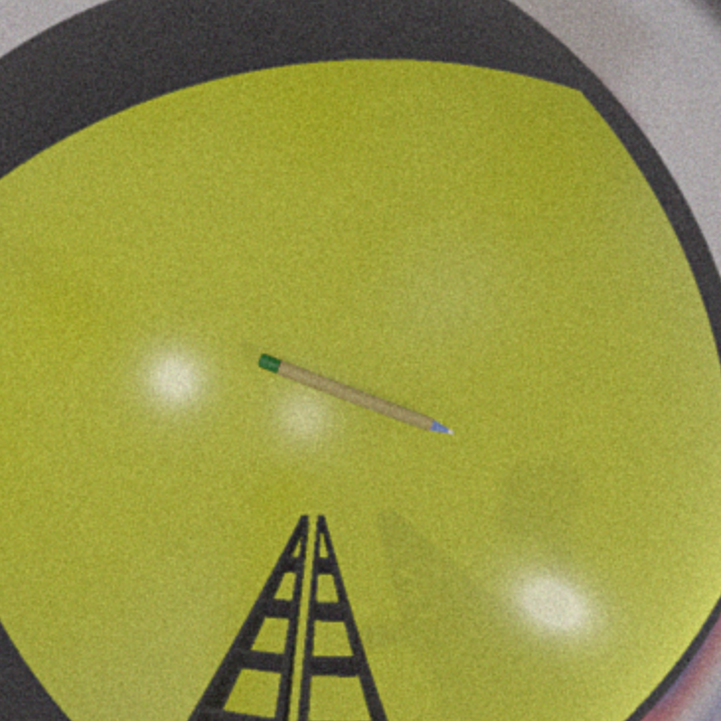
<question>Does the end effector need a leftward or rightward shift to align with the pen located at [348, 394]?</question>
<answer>Easy: right.</answer>
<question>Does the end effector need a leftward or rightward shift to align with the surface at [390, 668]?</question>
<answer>Easy: right.</answer>
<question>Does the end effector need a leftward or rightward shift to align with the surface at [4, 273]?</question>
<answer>Easy: left.</answer>
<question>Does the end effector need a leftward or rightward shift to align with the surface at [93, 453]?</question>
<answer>Easy: left.</answer>
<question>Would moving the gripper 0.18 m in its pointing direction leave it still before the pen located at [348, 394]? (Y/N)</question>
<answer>N</answer>
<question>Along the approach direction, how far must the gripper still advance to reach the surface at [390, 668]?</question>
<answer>Estimated 0.018 m.</answer>
